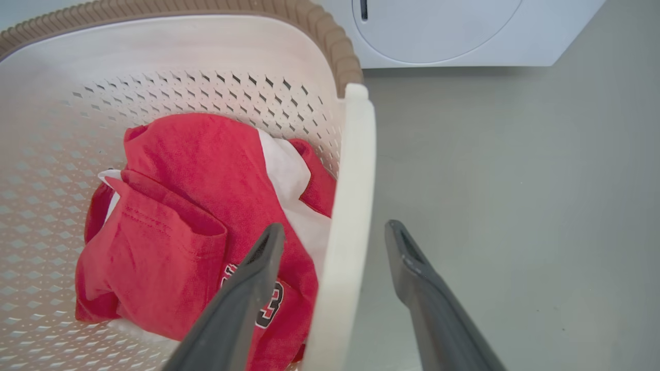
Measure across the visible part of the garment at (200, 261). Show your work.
Actual size ≈ 16.3 cm
Edges: (178, 339), (241, 123)
Apparent size = √((241 - 178)² + (339 - 123)²) = 225 px
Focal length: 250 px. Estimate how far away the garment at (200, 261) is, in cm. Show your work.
Distance from the camera = focal length × actual size / apparent size = 250 × 16.3 / 225 = 18.1 cm
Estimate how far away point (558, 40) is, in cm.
15.6
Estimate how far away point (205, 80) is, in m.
0.166
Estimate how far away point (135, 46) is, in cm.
14.9
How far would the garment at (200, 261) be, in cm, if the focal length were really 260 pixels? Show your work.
Distance from the camera = focal length × actual size / apparent size = 260 × 16.3 / 225 = 18.8 cm
